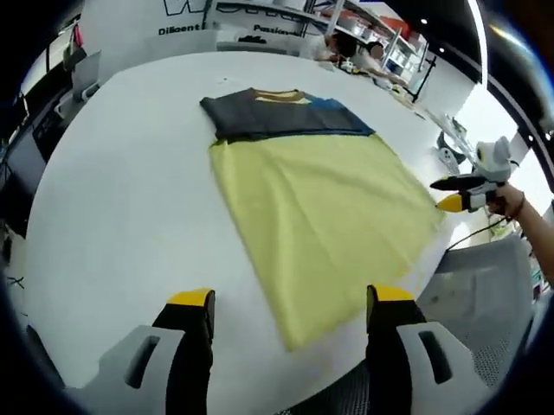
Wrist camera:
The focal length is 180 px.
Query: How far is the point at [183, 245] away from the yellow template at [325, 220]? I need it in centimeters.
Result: 14.2 centimeters
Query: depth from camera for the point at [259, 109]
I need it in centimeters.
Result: 29.0 centimeters
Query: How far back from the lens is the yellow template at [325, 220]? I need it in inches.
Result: 7.5 inches
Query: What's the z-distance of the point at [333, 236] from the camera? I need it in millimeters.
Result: 182 millimeters
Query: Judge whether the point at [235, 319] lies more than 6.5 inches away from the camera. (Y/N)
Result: N
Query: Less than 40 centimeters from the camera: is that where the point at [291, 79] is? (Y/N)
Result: N
